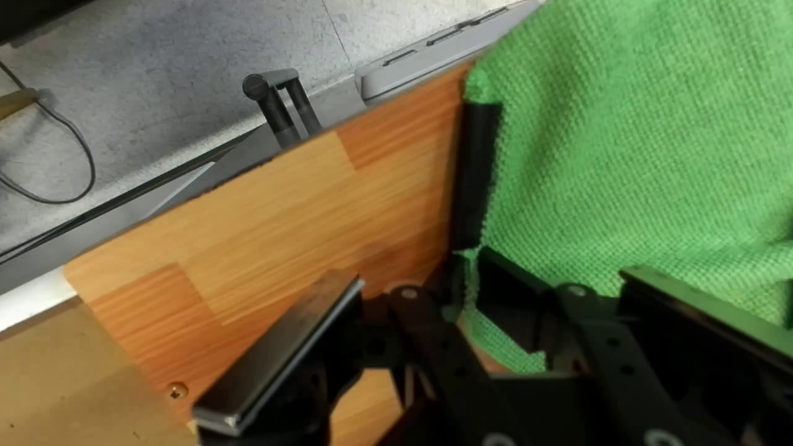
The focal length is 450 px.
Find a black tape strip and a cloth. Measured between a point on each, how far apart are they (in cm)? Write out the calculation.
Black tape strip: at (476, 173), depth ≈ 15.5 cm
Cloth: at (650, 155), depth ≈ 15.5 cm
Offset across the image ≈ 5.9 cm
Depth offset = 15.5 - 15.5 = 0.0 cm
Straight-line distance = sqrt(offset across the image^2 + depth offset^2) = sqrt(5.9^2 + 0.0^2) = 5.9 cm
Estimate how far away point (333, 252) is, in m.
0.178
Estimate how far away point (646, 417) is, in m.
0.073
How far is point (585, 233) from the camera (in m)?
0.163
